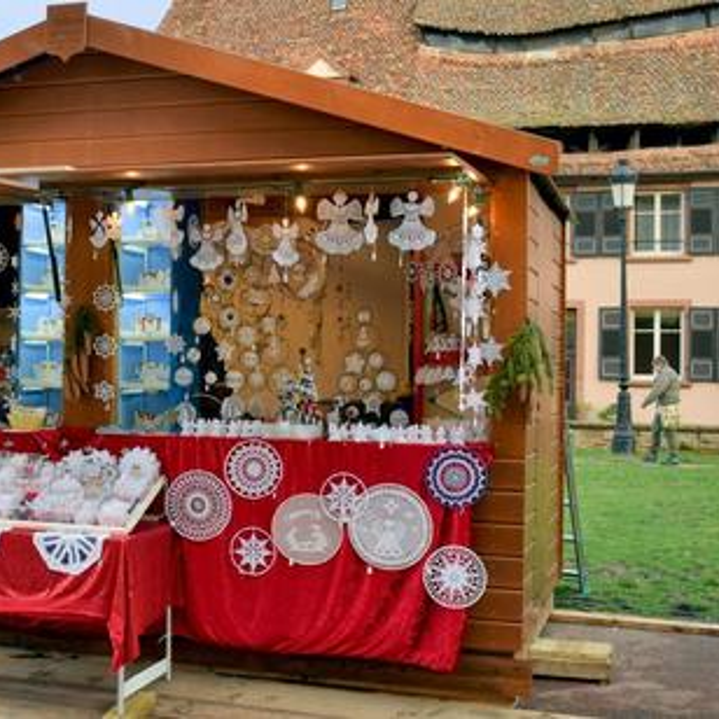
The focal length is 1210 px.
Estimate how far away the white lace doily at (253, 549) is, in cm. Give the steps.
Edge pixels: (253, 527), (253, 576)
Physical size ≈ 25.8 cm
Size in the image = 576 - 527 = 49 px
Distance from the camera = focal length × physical size / size in the image = 1210 × 25.8 / 49 = 637.1 cm
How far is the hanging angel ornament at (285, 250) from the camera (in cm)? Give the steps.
Edge pixels: (285, 217), (285, 282)
Physical size ≈ 34.7 cm
Size in the image = 282 - 217 = 65 px
Distance from the camera = focal length × physical size / size in the image = 1210 × 34.7 / 65 = 646.0 cm
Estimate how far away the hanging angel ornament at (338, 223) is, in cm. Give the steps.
Edge pixels: (339, 191), (339, 255)
Physical size ≈ 34.0 cm
Size in the image = 255 - 191 = 64 px
Distance from the camera = focal length × physical size / size in the image = 1210 × 34.0 / 64 = 642.8 cm
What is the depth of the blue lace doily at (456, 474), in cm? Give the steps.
Edge pixels: (425, 477), (488, 477)
Physical size ≈ 30.9 cm
Size in the image = 488 - 425 = 63 px
Distance from the camera = focal length × physical size / size in the image = 1210 × 30.9 / 63 = 593.5 cm
